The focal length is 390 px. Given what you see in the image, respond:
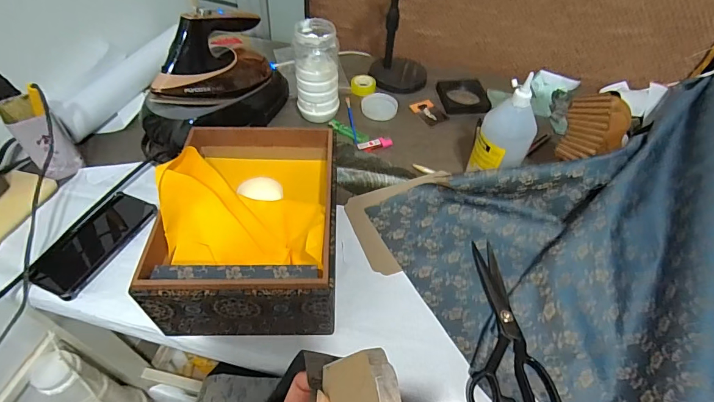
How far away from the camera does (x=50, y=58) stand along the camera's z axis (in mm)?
649

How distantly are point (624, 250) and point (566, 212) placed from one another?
0.297 ft

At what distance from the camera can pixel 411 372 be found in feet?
1.527

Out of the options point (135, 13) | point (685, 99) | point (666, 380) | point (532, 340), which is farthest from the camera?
point (135, 13)

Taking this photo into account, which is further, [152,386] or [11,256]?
[152,386]

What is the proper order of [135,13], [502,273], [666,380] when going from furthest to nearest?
[135,13], [502,273], [666,380]

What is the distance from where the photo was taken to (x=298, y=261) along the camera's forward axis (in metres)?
0.479

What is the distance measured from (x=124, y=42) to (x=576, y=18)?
0.897 meters

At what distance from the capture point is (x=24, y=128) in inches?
22.25

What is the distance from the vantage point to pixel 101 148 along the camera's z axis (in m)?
0.680

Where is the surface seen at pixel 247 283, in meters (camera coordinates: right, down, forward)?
(-0.112, 0.084, 0.400)

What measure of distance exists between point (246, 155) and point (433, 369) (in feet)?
1.303

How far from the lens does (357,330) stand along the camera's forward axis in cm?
48.9

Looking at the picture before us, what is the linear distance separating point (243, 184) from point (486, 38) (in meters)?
0.634

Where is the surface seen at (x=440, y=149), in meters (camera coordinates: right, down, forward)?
(0.152, -0.092, 0.707)

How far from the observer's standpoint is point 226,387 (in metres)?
0.475

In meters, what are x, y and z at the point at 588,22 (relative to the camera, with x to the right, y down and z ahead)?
(0.461, -0.355, 0.776)

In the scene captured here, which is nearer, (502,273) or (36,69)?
(502,273)

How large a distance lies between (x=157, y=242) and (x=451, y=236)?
0.393 m

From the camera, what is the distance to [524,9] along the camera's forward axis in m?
0.799

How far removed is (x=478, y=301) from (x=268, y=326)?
275 millimetres

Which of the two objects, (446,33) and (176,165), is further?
(446,33)

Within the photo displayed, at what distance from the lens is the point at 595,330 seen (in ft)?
1.592
